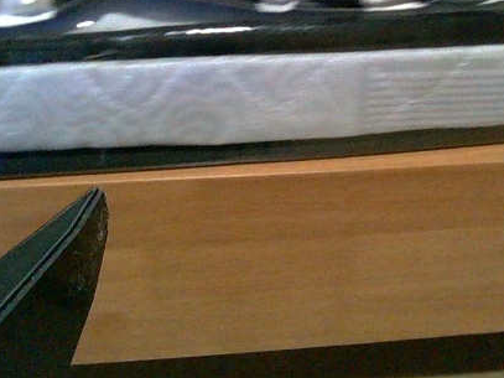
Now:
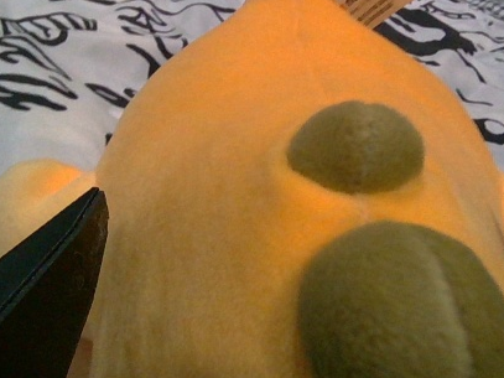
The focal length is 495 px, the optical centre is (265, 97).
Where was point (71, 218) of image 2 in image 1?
on the gripper
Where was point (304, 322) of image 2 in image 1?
out of view
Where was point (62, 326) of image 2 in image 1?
on the gripper
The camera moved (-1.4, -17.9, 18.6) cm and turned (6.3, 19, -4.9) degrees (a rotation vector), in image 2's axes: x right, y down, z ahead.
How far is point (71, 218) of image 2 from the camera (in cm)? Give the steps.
Same point in image 1: it moves with the camera, so can't triangulate
Depth by eye ≈ 8.7 cm
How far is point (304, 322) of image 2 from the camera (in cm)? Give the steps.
Same point in image 1: out of view, so can't triangulate
Depth by eye ≈ 6.9 cm
